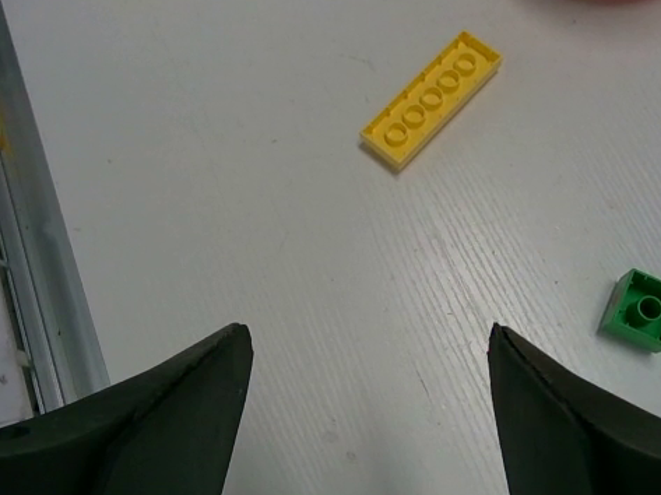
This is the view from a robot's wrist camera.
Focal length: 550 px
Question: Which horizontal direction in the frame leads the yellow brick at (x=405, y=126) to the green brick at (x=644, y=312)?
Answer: Right

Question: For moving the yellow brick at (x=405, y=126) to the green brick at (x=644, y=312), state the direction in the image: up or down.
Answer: Down

